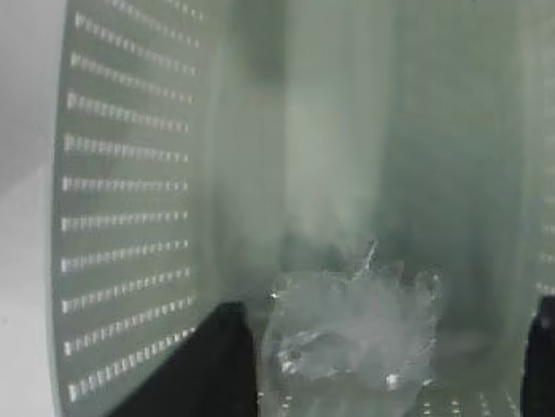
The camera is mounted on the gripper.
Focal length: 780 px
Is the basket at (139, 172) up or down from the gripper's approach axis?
You'd move down.
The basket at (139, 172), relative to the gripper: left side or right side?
Left, I think.
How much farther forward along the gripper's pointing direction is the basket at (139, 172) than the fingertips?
Close to 136 millimeters.
